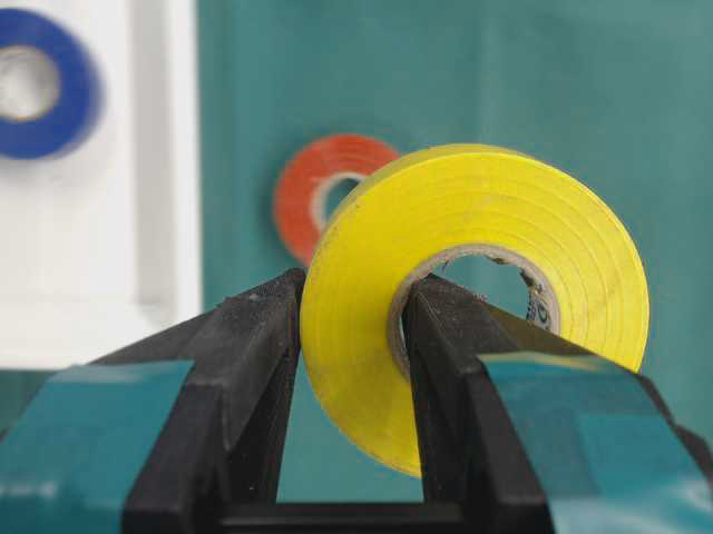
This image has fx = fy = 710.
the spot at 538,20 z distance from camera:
38.0 cm.
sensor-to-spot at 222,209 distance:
38.5 cm.
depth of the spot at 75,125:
35.8 cm.
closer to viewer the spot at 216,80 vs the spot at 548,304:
The spot at 548,304.
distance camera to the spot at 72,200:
38.2 cm.
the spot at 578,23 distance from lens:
38.1 cm.
